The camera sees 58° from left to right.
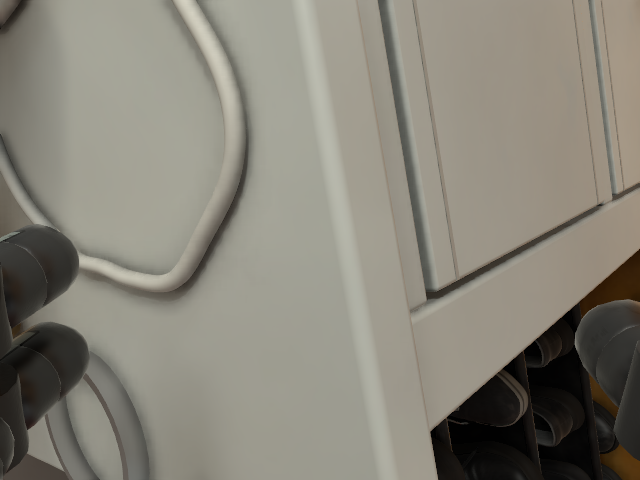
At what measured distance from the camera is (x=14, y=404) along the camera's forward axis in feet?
0.351

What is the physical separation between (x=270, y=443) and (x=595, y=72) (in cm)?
31.0

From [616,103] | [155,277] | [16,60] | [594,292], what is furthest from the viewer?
[594,292]

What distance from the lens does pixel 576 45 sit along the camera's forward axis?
12.98 inches

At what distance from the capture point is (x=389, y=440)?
0.144 metres

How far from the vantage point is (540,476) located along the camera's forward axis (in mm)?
732

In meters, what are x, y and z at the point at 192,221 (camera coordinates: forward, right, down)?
(0.174, -0.038, -0.006)

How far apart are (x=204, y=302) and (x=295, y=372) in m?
0.039

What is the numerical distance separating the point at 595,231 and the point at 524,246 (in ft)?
0.283

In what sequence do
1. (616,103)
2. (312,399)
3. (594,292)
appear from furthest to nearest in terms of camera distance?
(594,292)
(616,103)
(312,399)

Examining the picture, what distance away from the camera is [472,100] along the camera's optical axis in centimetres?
23.3

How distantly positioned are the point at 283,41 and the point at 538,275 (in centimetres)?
18.7

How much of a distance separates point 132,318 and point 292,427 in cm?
8.0

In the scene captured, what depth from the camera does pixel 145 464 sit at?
224mm

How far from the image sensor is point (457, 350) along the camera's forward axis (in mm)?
214

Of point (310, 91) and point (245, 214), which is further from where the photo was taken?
point (245, 214)

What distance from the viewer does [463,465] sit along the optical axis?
76.9 centimetres

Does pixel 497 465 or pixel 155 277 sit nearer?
pixel 155 277

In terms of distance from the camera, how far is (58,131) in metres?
0.218

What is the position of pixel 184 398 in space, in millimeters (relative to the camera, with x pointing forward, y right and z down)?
(198, -46, 54)

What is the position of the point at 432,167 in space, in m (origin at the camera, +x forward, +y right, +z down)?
(0.208, 0.040, -0.026)

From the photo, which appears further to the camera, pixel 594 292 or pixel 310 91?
pixel 594 292

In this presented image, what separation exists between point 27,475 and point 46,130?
1.924ft
